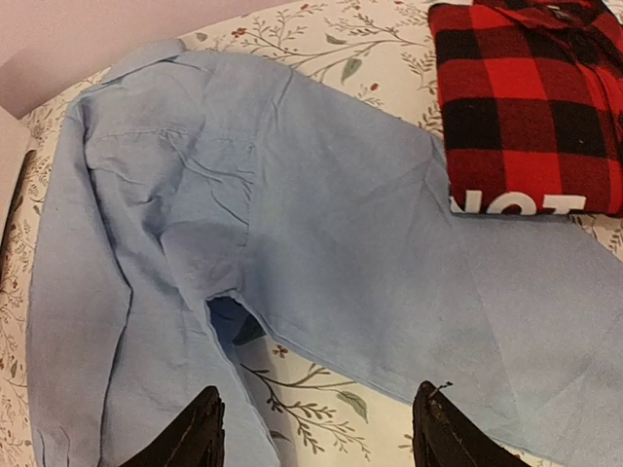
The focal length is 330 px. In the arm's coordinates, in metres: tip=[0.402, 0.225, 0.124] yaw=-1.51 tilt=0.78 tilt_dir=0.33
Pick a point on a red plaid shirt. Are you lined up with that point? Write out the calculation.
Red plaid shirt: pixel (531, 68)
Going straight down, the gripper lands at: (364, 364)
Gap right in the picture ≈ 0.139 m
Gap up in the picture ≈ 0.177 m
Picture right, in the arm's axes = (cos(yaw), sin(yaw)) = (cos(-1.51), sin(-1.51)) = (0.061, -0.998)
Picture up, in the arm's axes = (-sin(yaw), cos(yaw)) = (0.998, 0.061)
Move = gap right × picture right + gap up × picture up = 0.139 × (0.061, -0.998) + 0.177 × (0.998, 0.061) = (0.185, -0.128) m
New position = tip + move = (0.402, 0.225) + (0.185, -0.128) = (0.587, 0.097) m
Length of the move = √(0.185² + (-0.128)²) = 0.225 m
Lined up (within 0.02 m)? 0.225 ≥ 0.02, so no
